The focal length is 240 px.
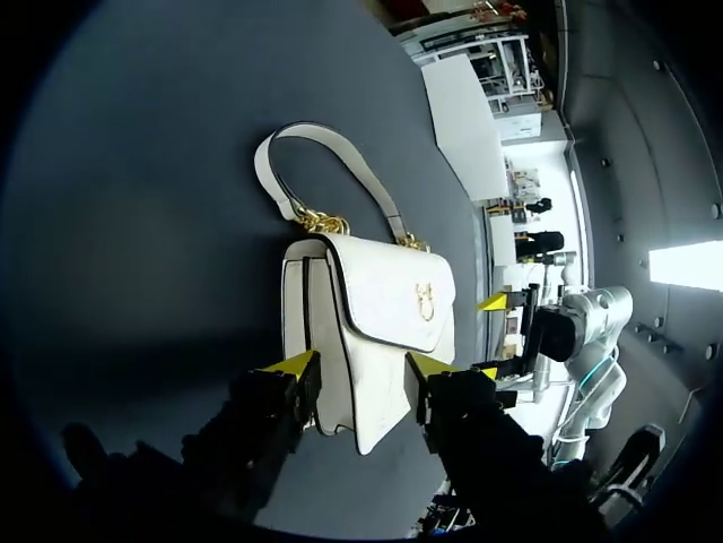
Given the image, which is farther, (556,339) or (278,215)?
(556,339)

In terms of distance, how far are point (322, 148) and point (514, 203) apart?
509.6 cm

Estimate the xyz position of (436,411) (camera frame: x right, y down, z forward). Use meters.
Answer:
(0.026, 0.048, 0.069)

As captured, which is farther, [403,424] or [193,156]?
[403,424]

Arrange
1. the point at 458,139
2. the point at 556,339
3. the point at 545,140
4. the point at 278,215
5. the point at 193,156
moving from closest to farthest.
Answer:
the point at 193,156 → the point at 278,215 → the point at 556,339 → the point at 458,139 → the point at 545,140

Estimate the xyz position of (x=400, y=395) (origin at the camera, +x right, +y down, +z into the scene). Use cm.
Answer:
(2.8, 9.0, 15.4)

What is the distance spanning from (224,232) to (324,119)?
0.149 metres

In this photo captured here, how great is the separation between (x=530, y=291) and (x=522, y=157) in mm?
5411

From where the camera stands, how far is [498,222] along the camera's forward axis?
140.4 cm

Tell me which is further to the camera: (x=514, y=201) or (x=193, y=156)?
(x=514, y=201)

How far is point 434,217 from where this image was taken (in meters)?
0.415

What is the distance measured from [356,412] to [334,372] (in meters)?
0.025

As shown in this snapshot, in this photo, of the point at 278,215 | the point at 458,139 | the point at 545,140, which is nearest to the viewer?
the point at 278,215

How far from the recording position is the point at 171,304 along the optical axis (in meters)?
0.096

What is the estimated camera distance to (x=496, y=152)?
16.89 inches

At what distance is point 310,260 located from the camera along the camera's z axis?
137 mm

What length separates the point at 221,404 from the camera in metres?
0.111

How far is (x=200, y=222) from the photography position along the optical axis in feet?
0.364

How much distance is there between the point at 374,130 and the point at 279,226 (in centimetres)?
19.8

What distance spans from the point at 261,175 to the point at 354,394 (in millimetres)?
143

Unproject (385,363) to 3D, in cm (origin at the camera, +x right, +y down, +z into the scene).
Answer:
(1.5, 5.8, 14.0)

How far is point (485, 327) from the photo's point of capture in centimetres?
92.0

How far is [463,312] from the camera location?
567 mm
